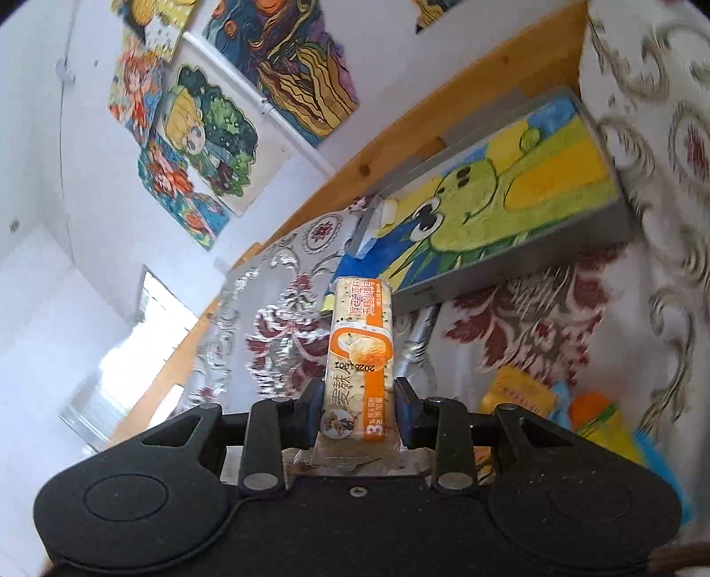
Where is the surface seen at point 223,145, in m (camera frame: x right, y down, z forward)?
(-0.308, -0.364, 0.645)

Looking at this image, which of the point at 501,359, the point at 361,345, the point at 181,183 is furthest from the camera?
the point at 181,183

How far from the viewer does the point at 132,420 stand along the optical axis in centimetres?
52.2

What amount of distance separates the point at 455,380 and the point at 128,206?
4.097ft

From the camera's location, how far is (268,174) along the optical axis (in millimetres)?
665

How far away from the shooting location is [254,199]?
73.0 cm

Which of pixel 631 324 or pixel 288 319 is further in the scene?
pixel 288 319

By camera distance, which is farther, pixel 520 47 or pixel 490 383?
pixel 520 47

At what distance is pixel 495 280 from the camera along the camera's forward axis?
247 mm

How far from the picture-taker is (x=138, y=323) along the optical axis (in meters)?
1.880

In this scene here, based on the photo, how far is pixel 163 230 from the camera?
0.986 metres

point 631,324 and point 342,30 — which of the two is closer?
point 631,324

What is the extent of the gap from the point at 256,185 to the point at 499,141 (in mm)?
535

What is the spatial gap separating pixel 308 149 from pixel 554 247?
20.58 inches

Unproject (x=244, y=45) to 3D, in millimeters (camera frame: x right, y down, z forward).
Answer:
(-215, -489, 452)

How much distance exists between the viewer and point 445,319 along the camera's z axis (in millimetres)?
289

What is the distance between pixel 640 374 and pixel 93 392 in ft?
7.829

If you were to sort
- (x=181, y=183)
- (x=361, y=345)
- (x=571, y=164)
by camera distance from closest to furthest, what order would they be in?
(x=361, y=345), (x=571, y=164), (x=181, y=183)

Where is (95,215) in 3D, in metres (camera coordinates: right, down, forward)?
(-1.222, -0.421, 1.137)

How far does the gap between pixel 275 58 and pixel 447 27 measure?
306 mm

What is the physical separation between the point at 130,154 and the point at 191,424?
1.090 metres

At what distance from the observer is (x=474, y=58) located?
0.364 m

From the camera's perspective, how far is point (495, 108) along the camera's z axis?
35.7cm
